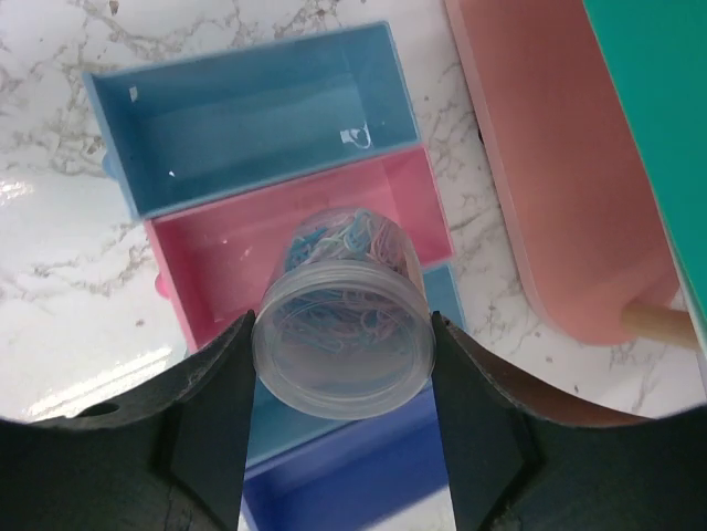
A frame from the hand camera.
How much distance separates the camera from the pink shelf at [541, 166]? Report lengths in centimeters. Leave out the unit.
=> 34.1
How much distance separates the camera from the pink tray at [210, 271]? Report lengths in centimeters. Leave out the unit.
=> 29.6
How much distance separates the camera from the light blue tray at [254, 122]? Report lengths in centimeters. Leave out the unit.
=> 29.9
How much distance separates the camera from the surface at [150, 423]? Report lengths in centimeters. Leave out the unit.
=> 6.4
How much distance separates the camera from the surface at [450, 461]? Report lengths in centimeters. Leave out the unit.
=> 11.3
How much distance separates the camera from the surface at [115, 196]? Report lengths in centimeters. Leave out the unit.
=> 28.1
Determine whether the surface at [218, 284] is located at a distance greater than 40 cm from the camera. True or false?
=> false
